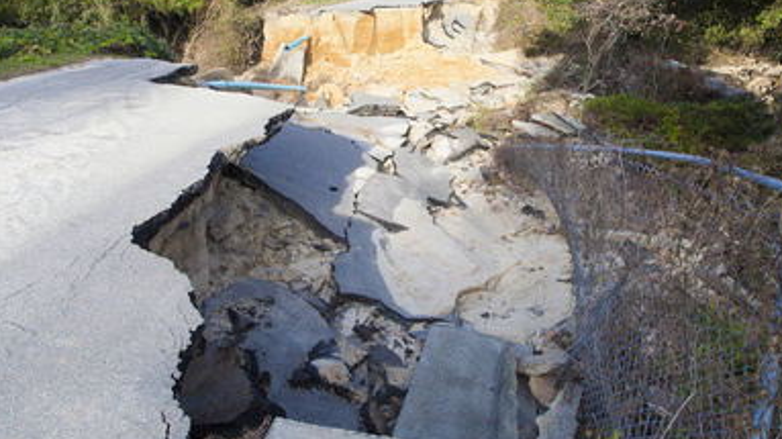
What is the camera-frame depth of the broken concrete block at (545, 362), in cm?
341.7
